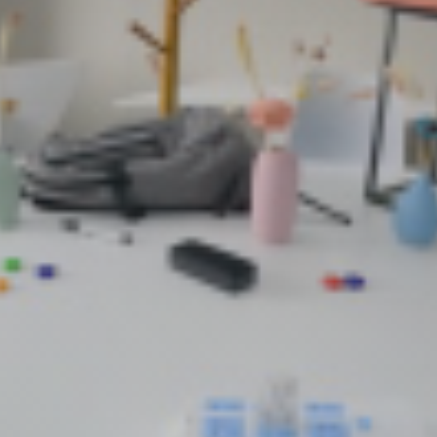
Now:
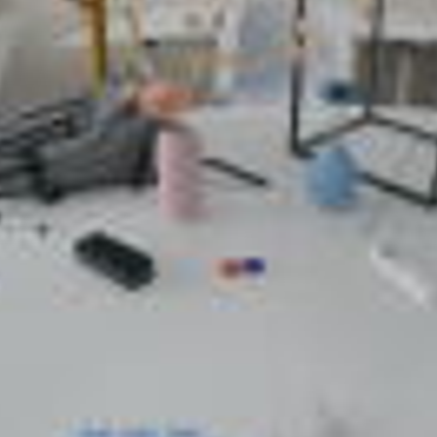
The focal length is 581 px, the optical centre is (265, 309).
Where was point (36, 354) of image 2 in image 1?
[135, 340]
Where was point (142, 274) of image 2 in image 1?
[243, 281]
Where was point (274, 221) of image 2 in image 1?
[362, 252]
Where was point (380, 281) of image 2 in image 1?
out of view
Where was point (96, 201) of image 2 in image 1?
[180, 222]
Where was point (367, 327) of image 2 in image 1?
out of view
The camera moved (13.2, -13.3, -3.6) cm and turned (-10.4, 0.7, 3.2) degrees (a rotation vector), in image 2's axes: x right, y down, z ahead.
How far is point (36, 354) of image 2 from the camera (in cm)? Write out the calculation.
In image 1: (135, 340)
Lens distortion: too large to triangulate
Depth by eye ≈ 70.1 cm
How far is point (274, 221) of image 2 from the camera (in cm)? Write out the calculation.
In image 1: (362, 252)
Lens distortion: small
Corrected for the turn = (362, 252) rotated by (10.4, -0.7, -3.2) degrees = (352, 137)
Shift in y = 137 − 221 = -84 px
Pixels from centre = 137 − 309 = -172 px
Depth = (focal length × move down − pixels from centre × move ahead) / shift = (581 × (-13.3) − (-172) × (-3.6)) / (-84) = (-7727.3 − 619.2) / (-84) = -8346.5 / (-84) = 99.4 cm
